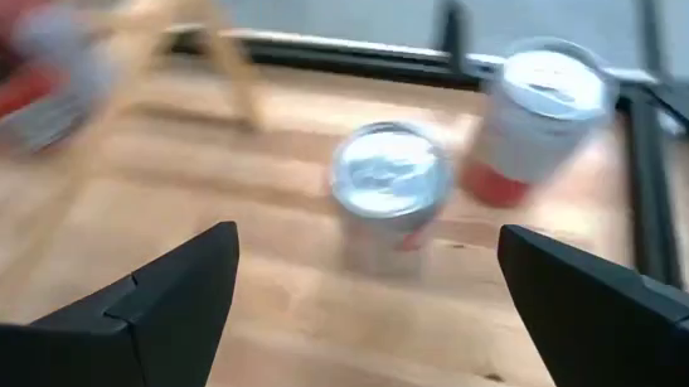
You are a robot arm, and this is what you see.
<question>A person stands opposite the camera, facing it. Is 'reach right from the red-and-white can at (544, 119)' the right advice for getting the silver can at (389, 188)?</question>
<answer>yes</answer>
<question>Suppose the robot wants the red-and-white can at (544, 119) to leave its view as fast as possible. Should it rotate the camera left or right?</question>
<answer>left</answer>
